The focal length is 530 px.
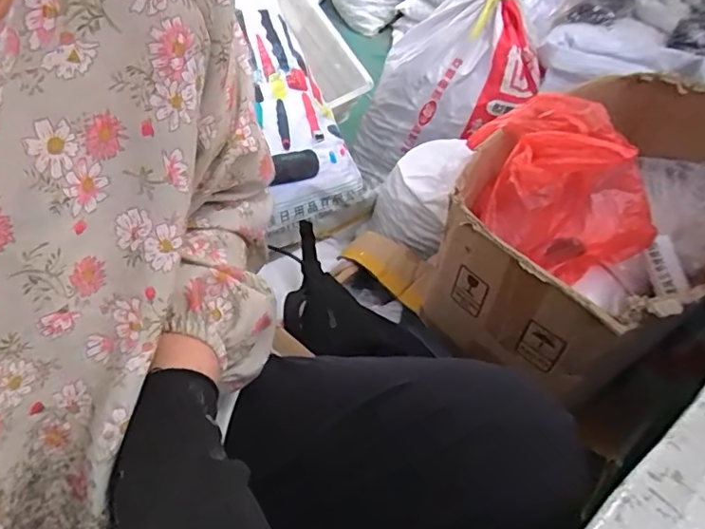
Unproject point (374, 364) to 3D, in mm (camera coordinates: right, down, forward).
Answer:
(11, 66, 373)

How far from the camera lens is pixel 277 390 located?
390 mm

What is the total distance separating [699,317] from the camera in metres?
0.637

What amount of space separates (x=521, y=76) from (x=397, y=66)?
252 mm

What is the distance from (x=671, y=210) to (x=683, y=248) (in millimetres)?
54

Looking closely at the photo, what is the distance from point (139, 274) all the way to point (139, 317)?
0.064ft

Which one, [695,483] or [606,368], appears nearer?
[695,483]

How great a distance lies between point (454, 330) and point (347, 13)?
2249mm

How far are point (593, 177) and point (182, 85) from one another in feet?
2.057

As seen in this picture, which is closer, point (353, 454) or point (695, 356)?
point (353, 454)

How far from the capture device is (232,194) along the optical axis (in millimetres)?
336

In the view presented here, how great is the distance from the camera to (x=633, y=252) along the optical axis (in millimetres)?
726

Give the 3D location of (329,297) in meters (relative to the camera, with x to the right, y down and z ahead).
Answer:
(-0.037, 0.044, 0.747)

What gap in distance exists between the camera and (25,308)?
190 millimetres

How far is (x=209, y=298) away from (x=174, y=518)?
0.368ft

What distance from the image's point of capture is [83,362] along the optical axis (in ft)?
0.749

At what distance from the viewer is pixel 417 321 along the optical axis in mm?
792

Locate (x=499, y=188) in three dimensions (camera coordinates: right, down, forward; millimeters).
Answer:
(171, -94, 666)

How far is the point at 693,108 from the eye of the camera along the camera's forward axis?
0.834 metres

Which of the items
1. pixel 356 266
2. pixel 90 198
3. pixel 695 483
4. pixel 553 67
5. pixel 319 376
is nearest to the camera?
pixel 90 198

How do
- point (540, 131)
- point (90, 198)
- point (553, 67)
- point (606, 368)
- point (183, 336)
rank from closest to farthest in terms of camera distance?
point (90, 198) → point (183, 336) → point (606, 368) → point (540, 131) → point (553, 67)

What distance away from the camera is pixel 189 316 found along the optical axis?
27.6cm

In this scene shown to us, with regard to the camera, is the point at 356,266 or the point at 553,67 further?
the point at 553,67
